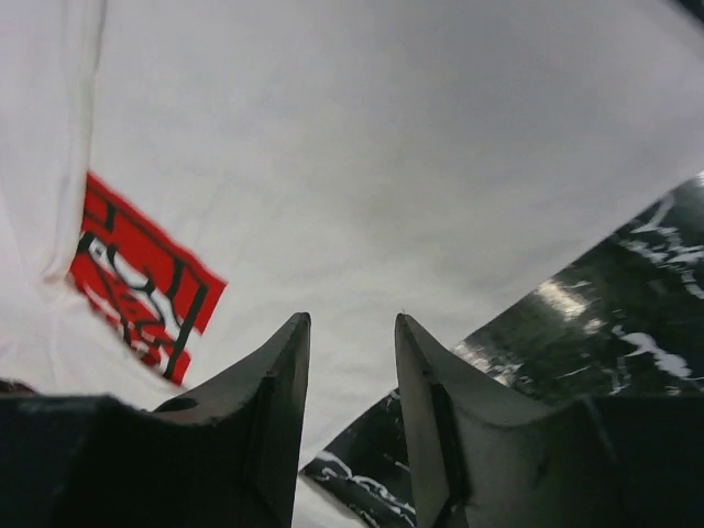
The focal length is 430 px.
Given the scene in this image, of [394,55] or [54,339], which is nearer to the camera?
[394,55]

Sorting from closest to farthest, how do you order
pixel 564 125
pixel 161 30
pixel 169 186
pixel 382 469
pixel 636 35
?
pixel 636 35 < pixel 564 125 < pixel 161 30 < pixel 169 186 < pixel 382 469

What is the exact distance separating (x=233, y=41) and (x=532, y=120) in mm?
126

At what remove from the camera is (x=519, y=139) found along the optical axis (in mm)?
156

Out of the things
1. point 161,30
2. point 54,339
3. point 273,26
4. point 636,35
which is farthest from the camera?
point 54,339

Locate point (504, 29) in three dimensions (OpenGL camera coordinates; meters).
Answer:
(0.048, 0.078, -0.139)

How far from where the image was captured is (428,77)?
15.7 centimetres

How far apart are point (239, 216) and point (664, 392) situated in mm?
219

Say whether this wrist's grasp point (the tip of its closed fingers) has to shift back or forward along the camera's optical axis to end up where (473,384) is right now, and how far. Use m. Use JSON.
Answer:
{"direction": "back", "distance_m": 0.062}

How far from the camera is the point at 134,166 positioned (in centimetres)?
24.6

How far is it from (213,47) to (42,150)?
0.166 meters

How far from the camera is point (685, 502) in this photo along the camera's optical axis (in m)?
0.030

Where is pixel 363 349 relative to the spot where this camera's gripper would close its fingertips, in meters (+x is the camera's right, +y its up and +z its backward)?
(0.006, -0.027, -0.099)

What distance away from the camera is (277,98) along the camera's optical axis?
0.187 metres

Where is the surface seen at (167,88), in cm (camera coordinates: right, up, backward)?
(-9.1, 8.7, -20.7)

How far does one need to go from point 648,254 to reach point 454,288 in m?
0.077

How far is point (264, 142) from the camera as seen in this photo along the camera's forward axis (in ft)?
0.661

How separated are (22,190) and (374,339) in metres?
0.278

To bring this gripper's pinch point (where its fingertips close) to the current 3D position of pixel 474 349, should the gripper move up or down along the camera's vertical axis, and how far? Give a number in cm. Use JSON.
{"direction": "down", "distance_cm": 2.1}

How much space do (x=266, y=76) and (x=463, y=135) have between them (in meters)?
0.088

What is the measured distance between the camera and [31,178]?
296mm

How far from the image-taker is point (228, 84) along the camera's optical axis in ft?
0.633

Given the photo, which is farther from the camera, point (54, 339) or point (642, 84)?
point (54, 339)

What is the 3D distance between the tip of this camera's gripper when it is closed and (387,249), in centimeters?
6.5

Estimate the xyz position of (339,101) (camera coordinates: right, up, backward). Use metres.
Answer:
(-0.007, 0.069, -0.177)

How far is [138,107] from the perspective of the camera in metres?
0.221

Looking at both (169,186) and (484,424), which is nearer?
(484,424)
